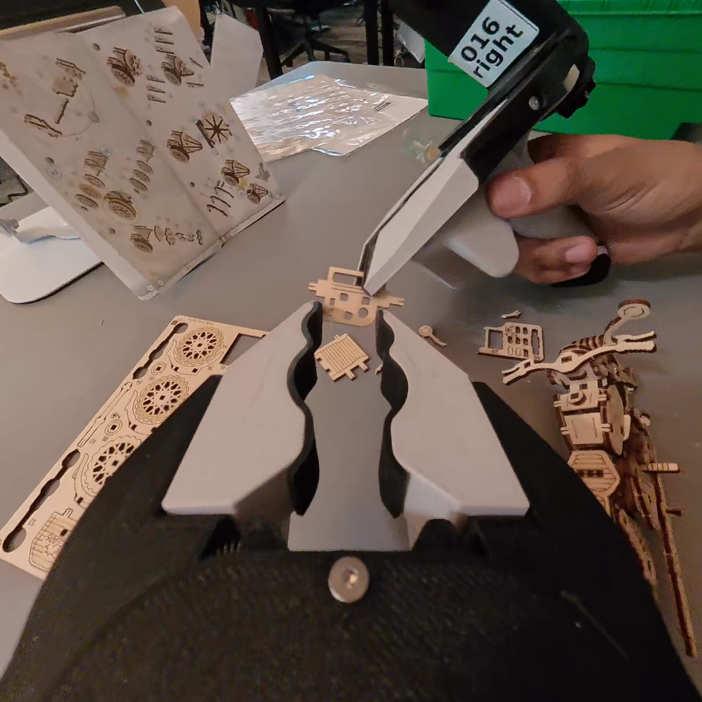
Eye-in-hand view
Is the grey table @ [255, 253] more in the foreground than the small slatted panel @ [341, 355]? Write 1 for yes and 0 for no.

0

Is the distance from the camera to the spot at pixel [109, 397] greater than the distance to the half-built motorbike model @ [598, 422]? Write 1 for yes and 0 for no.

1

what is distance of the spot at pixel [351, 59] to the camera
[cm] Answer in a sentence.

The distance from the camera to the spot at pixel [351, 59] comes out to 306.7 cm.

